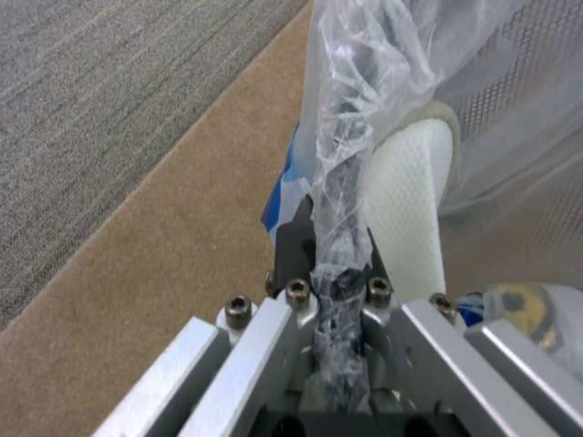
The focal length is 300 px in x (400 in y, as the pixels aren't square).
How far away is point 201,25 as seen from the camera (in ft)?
2.09

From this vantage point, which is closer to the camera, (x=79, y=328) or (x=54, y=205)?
(x=79, y=328)

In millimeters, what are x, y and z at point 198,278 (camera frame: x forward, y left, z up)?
(439, 140, -66)

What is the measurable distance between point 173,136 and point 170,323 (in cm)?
24.7

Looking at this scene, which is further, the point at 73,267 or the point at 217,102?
the point at 217,102

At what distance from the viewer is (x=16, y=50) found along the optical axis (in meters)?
0.52

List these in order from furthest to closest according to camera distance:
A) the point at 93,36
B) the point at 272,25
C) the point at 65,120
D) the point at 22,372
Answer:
the point at 272,25, the point at 93,36, the point at 65,120, the point at 22,372

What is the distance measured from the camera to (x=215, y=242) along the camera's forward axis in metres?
0.46

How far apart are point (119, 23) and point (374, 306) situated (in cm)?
69.2

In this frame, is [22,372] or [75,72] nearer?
[22,372]

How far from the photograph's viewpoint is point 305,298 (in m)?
0.10

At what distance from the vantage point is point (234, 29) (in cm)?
65.2

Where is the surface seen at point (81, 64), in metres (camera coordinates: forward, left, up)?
(0.537, 0.387, 0.210)

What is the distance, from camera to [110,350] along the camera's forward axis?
1.256 ft

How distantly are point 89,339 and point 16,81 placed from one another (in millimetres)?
375

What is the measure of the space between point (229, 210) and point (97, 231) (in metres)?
0.19

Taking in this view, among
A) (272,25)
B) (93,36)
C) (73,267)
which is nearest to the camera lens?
(73,267)

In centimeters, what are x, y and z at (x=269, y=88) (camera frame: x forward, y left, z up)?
(60.1, 4.7, 19.7)

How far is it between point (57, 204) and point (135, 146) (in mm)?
129

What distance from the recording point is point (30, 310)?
0.38 meters

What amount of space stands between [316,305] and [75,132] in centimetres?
54.6

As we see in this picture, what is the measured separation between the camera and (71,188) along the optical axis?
0.45 metres

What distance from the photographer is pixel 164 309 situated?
0.41m
